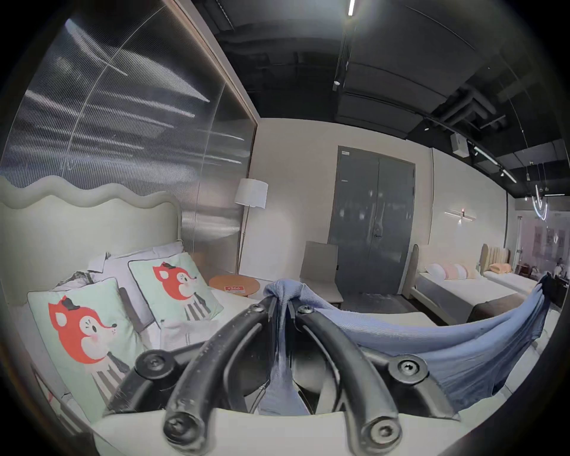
Question: Which one is closer up, the point at <215, 212> or the point at <202, 183>? Answer in a sentence.
Answer: Of the point at <215, 212> and the point at <202, 183>, the lower depth value goes to the point at <202, 183>.

Question: Which has more distance from the camera: the point at <203, 263> or the point at <266, 89>? Answer in a sentence.
Answer: In this photo, of the point at <266, 89> and the point at <203, 263>, the more distant one is the point at <266, 89>.

Question: Quick one: depth of the point at <261, 244>? Answer in a sentence.
Answer: Seen from the camera, the point at <261, 244> lies at a depth of 2.60 m.

Question: How far apart are the point at <261, 144> and the point at <215, 212> in real space, point to point? Answer in a sentence.
Answer: The distance from the point at <261, 144> to the point at <215, 212> is 1.46 m.

Question: Estimate depth: the point at <261, 144>. Answer in a sentence.
Answer: From where the picture was taken, the point at <261, 144> is about 2.54 m away.

Question: How far would I have to move to get from the point at <261, 244> to the point at <203, 263> in a straight line? Answer in a sentence.
Answer: The vector from the point at <261, 244> to the point at <203, 263> has a length of 1.10 m.

